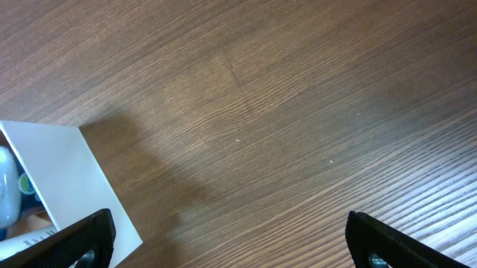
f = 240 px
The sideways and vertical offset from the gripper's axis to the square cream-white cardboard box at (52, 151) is 21.1 cm left and 6.2 cm down.
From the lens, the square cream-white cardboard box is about 27.4 cm away.
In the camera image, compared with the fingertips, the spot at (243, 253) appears lower.
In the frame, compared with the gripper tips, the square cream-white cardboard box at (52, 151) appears higher.
